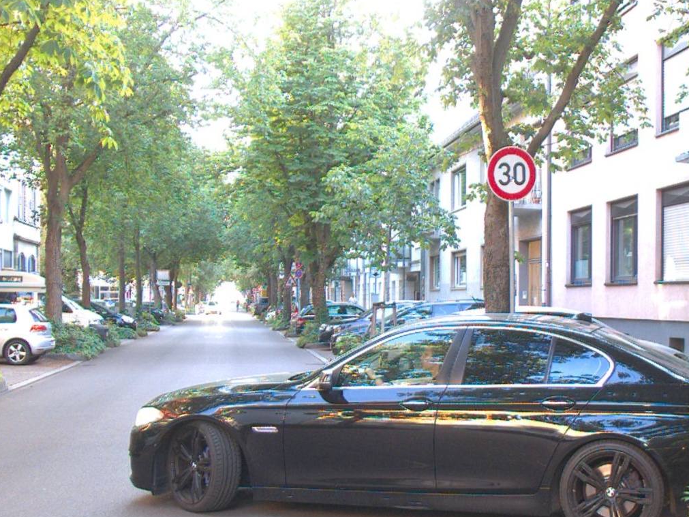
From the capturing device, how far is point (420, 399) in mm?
7617

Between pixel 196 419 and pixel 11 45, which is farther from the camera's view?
pixel 11 45

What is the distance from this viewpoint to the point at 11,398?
18.8m

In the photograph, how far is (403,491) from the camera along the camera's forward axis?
24.5 feet

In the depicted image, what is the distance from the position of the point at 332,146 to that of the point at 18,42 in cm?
1627

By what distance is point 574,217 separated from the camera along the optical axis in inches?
1174

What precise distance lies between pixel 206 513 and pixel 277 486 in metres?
0.57

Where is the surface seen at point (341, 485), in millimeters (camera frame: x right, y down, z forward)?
(-24, 1523, 7705)

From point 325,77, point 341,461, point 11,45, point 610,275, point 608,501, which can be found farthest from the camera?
point 325,77

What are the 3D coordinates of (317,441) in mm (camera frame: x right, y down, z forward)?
(-191, 1237, 7786)

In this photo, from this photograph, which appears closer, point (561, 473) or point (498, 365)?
point (561, 473)

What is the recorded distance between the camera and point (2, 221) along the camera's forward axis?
52810 millimetres

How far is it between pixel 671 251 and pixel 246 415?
17.2 m

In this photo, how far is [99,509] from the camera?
8.16 m

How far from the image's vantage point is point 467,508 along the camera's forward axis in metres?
7.46

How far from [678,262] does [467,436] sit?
16.8m

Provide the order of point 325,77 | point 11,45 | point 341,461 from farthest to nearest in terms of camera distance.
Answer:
point 325,77
point 11,45
point 341,461

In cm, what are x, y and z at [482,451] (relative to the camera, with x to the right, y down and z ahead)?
(94, 125, 741)

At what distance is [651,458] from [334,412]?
2173 mm

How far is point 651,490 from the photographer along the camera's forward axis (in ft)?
23.1

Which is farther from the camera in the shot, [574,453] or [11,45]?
[11,45]

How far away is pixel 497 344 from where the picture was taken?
8892 millimetres

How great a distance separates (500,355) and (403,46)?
658cm
